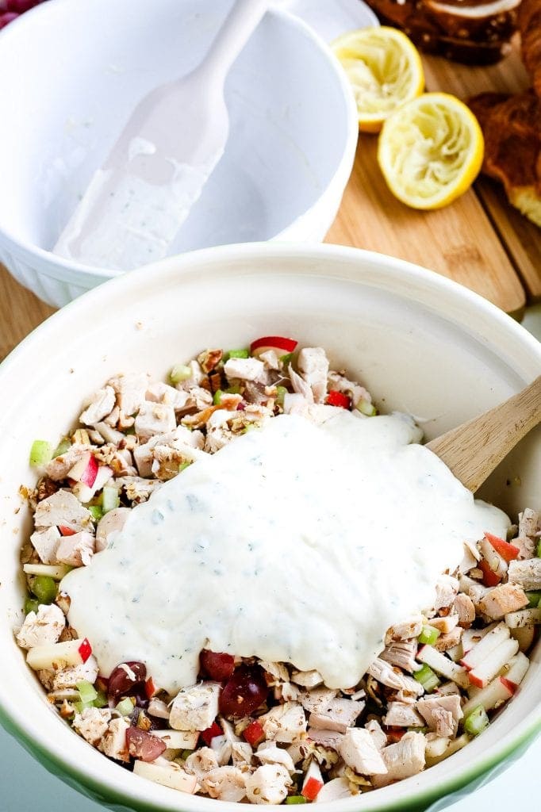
Please check if the diced cooked chicken at (331, 710)'s width goes beyond 30mm. True or false?
=> false
How far does the diced apple with red skin at (166, 775) extend at its longest? I need it in millimetres. No need to be exact.
=> 24
Any idea how wide the halved red grape at (243, 691) is? I need it in millimetres. No need to be exact.
=> 16
What gripper opening do I need for the squeezed lemon half at (431, 150)? I need it in millimetres. No need to be exact.
=> 57
The white creamy dressing at (279, 553) — depth? I need it in millimetres. No need to be exact.
=> 547
Decide: the diced cooked chicken at (331, 710) or the white creamy dressing at (279, 553), larger in actual size.
=> white creamy dressing
